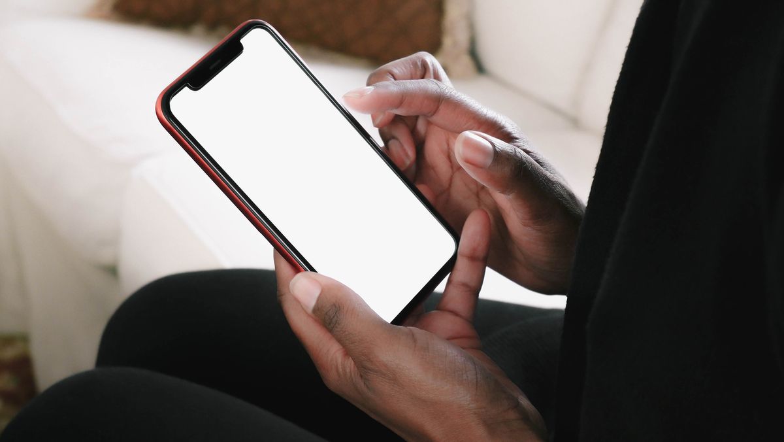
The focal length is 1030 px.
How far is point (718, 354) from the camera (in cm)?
32.0
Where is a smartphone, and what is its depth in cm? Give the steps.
Location: (306, 171)
Opposite edges: (196, 63), (428, 291)
Size in the image = sqrt((428 - 196)**2 + (291 - 63)**2) = 325 px
True size ~ 14.5 cm
Distance = focal length * true size / size in the image = 1030 * 14.5 / 325 = 46.0 cm
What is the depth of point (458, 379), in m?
0.390
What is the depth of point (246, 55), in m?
0.450
